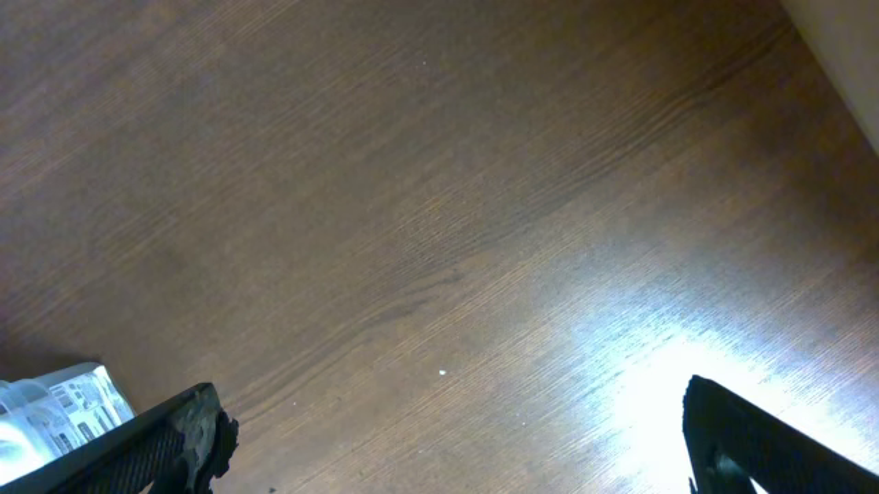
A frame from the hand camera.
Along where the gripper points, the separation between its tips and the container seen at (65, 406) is 0.18 metres.
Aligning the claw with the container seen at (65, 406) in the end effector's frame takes 0.28 metres left and 0.18 metres down.
